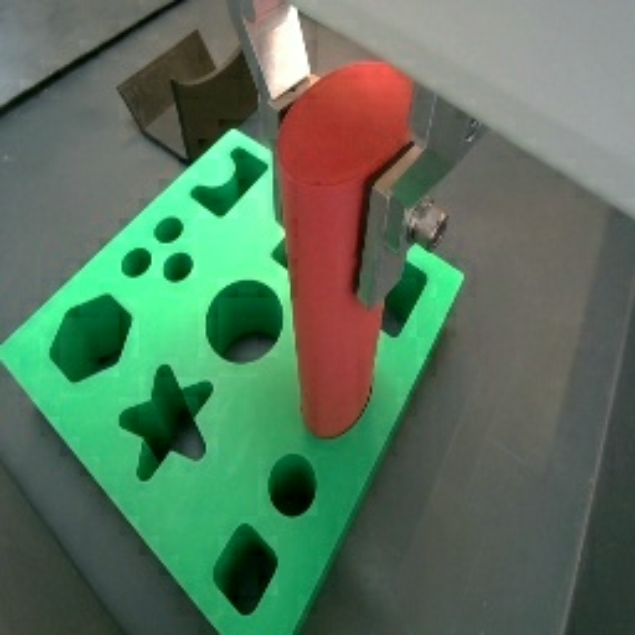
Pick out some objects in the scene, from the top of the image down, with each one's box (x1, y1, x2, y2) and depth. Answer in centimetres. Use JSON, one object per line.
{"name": "brown plastic bracket", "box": [117, 30, 258, 161], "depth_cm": 36.3}
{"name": "green shape sorting board", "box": [0, 131, 461, 635], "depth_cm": 24.8}

